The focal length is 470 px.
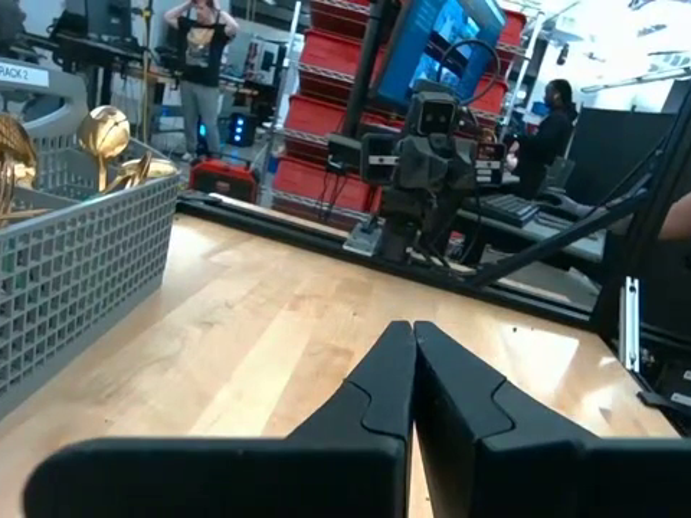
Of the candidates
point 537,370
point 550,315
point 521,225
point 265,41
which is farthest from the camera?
point 265,41

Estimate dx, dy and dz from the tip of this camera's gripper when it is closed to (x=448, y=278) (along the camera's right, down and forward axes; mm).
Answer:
(141, 10, 595)

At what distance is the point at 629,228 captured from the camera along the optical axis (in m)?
0.650

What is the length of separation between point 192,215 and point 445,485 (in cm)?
76.2

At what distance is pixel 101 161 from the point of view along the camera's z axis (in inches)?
16.84

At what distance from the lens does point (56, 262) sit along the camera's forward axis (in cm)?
31.4

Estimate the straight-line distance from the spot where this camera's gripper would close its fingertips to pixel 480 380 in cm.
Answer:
3.7

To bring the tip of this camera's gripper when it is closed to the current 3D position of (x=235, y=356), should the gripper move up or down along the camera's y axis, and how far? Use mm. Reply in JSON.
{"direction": "down", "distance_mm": 67}

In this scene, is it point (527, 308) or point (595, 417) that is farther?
point (527, 308)

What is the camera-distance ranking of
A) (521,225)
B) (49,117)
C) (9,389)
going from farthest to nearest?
(521,225) → (49,117) → (9,389)

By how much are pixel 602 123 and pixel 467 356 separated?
6.708 ft

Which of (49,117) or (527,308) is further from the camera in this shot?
(527,308)

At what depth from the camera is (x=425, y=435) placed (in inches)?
3.52

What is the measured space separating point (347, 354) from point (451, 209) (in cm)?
30.7

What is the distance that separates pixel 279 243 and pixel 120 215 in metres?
0.367

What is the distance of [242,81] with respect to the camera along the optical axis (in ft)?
11.735

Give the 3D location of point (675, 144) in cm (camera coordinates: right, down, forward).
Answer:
(45.5, -15.8, 61.1)

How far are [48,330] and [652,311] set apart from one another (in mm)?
834

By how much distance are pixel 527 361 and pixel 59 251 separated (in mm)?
480

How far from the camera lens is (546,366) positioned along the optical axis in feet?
1.766

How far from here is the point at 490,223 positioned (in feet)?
2.792

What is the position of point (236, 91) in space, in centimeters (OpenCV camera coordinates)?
(-81.3, -126.4, 357.2)

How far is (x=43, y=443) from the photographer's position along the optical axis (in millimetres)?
293

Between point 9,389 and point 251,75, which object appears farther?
point 251,75

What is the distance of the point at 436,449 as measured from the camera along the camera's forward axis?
0.081 metres

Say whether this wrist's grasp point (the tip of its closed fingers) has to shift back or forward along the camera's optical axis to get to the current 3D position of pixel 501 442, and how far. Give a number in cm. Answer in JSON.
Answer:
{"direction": "back", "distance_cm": 5.3}

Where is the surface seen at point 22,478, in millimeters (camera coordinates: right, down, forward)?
(-181, 123, 269)
